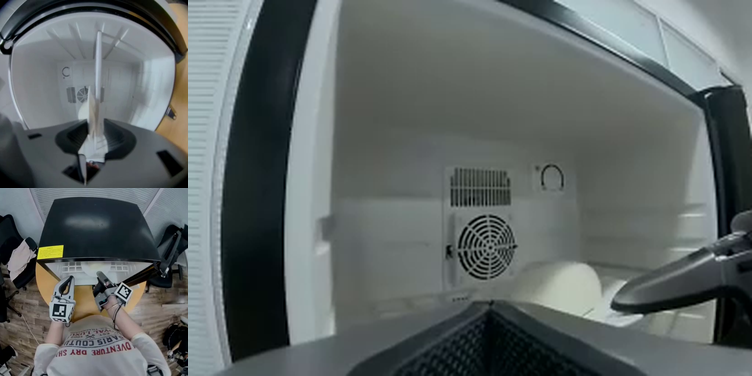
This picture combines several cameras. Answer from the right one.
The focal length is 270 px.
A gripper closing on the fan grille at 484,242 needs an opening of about 8 cm.
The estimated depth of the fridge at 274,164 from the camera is 7 cm.
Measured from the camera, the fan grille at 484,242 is 33 cm away.
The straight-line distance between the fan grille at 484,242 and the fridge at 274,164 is 27 cm.
